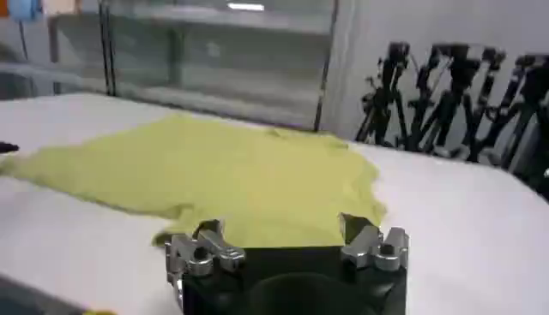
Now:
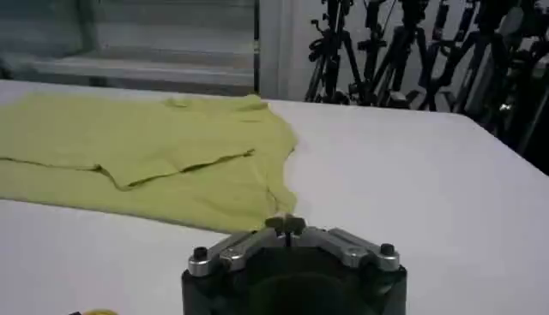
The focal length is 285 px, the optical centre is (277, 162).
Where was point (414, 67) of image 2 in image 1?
[459, 127]
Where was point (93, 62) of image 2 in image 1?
[179, 93]
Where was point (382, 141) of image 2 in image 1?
[433, 180]
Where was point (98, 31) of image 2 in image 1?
[183, 69]
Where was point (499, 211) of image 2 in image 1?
[531, 239]
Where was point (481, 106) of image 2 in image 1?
[525, 170]
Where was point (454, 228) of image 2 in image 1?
[492, 242]
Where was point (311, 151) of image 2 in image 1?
[377, 179]
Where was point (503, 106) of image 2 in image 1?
[546, 171]
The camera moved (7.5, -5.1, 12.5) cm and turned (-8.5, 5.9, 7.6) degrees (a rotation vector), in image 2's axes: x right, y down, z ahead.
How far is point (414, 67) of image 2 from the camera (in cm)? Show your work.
Match in image 1: (459, 127)
Lens distortion: small
Corrected for the turn = (459, 127) rotated by (8.5, -5.9, -7.6) degrees = (417, 65)
Shift in x = 417 − 414 = 3 px, too small to triangulate
Depth ≈ 114.2 cm
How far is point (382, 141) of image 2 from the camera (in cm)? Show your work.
Match in image 1: (433, 180)
Lens distortion: small
Corrected for the turn = (433, 180) rotated by (8.5, -5.9, -7.6) degrees = (396, 120)
Shift in y = 120 − 141 = -21 px
Pixels from centre = 120 − 162 = -42 px
Depth = (focal length × move down − pixels from centre × move ahead) ÷ shift = (285 × (-5.1) − (-42) × 12.5) ÷ (-21) = (-1453.5 − (-525)) ÷ (-21) = -928.5 ÷ (-21) = 44.2 cm
